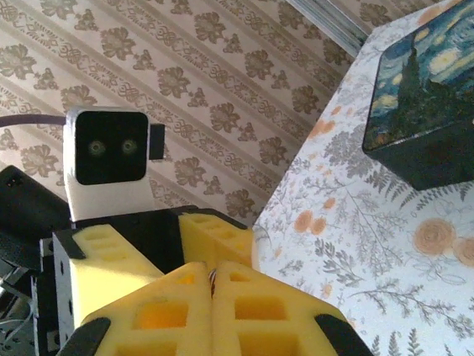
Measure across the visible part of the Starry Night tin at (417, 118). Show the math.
Physical size ≈ 19.5 cm
Edges: (417, 29), (417, 189)
Size in pixels = 189 - 29 = 160 px
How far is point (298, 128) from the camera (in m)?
0.766
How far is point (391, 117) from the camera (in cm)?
35.2
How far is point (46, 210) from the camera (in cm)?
23.1
